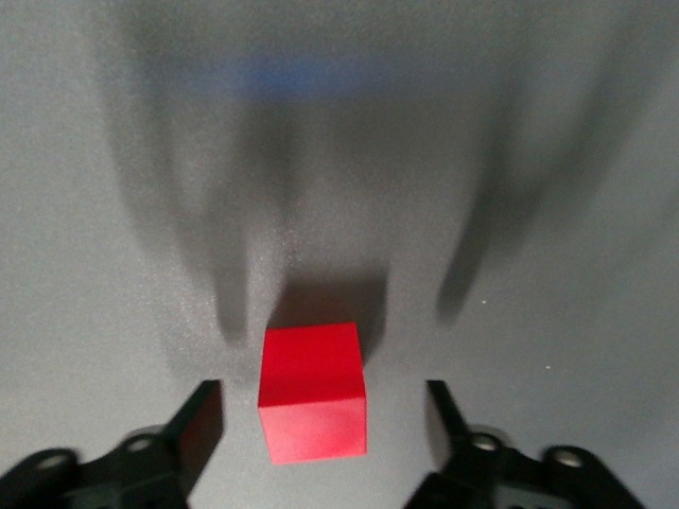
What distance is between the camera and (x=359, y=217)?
0.14 meters

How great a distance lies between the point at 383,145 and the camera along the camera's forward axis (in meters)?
0.12

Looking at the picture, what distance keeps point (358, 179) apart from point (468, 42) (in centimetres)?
4.8

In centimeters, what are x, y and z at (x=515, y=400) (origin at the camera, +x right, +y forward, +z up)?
(8.3, 19.5, -6.9)

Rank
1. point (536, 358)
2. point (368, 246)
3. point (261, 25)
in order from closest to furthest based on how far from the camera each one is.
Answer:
1. point (261, 25)
2. point (368, 246)
3. point (536, 358)

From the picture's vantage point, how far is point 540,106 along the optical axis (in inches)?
4.67

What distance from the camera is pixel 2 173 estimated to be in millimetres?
118

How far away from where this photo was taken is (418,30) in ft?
0.35

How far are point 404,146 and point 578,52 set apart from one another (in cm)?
5.3

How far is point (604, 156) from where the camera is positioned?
0.13 m

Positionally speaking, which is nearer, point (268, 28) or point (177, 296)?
point (268, 28)

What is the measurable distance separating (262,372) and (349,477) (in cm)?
12.1

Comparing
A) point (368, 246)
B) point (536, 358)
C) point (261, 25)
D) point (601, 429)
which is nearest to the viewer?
point (261, 25)

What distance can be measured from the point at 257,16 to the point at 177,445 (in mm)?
118

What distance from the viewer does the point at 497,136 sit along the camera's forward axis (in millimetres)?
123

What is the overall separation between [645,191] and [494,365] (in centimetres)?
8.9

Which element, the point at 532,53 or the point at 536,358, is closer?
the point at 532,53

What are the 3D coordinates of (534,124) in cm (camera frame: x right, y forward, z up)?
(5.7, 12.2, 3.9)

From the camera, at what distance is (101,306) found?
148 millimetres

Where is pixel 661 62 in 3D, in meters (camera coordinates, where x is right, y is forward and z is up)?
(0.089, 0.114, 0.054)

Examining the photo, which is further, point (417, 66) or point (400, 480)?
point (400, 480)

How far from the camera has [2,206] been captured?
124 mm
